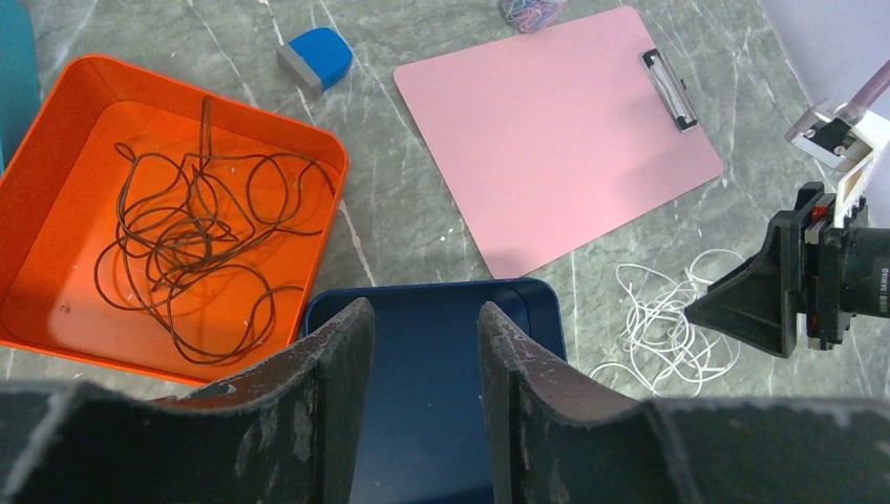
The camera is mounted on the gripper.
- Consider the navy tray at (421, 464). Is the orange tray at (112, 104) to its right or its left in the image?
1. left
2. right
- 1
- If you start at the orange tray at (112, 104) and move toward the navy tray at (421, 464) in the picture, do you go down or up?
1. up
2. down
- 2
- Looking at this image, if the gripper moves 10 centimetres forward, will the fingertips stop short of the orange tray at (112, 104)?
1. No
2. Yes
- 2
